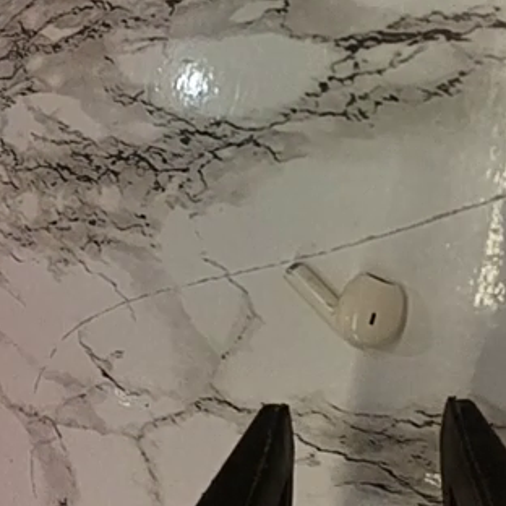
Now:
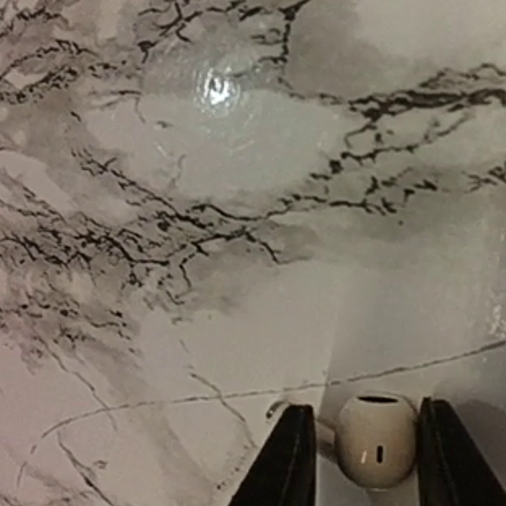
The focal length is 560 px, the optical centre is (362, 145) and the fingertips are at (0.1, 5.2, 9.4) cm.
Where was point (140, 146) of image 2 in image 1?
[166, 80]
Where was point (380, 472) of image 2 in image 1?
[372, 333]
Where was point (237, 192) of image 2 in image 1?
[246, 110]
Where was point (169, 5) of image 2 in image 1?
out of view
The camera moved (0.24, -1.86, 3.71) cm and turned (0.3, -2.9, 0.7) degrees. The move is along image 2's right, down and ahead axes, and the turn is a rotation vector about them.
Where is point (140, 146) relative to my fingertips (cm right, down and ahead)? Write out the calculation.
Same point in image 1: (166, 80)
Lens distortion: noticeable, but triangulation still works here
With the camera's turn undone = (166, 80) rotated by (-0.3, 2.9, -0.7) degrees = (197, 86)
Shift in y = 86 - 146 = -60 px
Pixels from centre = 86 - 145 = -59 px
Depth = (focal length * move down - pixels from centre * move ahead) / shift = (560 * (-1.86) - (-59) * 3.71) / (-60) = (-1041.6 - (-218.89)) / (-60) = -822.71 / (-60) = 13.7 cm
Right of the camera ~ -5.7 cm
Down from the camera ~ 0.0 cm
From the fingertips = (right, down, depth) - fingertips = (-5.7, 0.0, 13.7) - (0.1, 5.2, 9.4) = (-5.8, -5.2, 4.3) cm
Between the fingers? no
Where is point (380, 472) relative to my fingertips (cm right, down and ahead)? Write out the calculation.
Same point in image 1: (372, 333)
Lens distortion: too large to triangulate
Depth ~ 8.8 cm
Right of the camera ~ 0.3 cm
Down from the camera ~ 5.8 cm
From the fingertips = (right, down, depth) - fingertips = (0.3, 5.8, 8.8) - (0.1, 5.2, 9.4) = (0.2, 0.6, -0.6) cm
Between the fingers? yes
